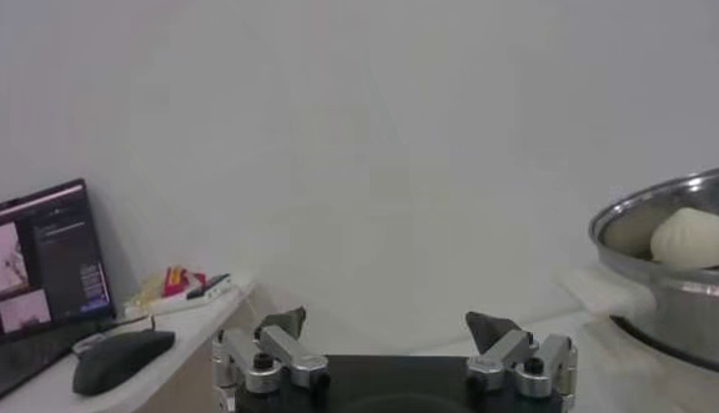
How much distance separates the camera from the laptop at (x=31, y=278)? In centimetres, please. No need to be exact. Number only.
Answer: 73
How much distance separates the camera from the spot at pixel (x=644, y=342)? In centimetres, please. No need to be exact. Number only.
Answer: 31
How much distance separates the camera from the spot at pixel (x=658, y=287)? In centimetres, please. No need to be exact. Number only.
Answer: 28
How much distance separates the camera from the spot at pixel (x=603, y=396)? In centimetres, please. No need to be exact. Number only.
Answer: 46
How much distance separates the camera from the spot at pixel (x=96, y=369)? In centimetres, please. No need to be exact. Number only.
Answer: 42
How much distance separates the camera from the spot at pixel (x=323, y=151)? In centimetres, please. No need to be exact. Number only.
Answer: 66
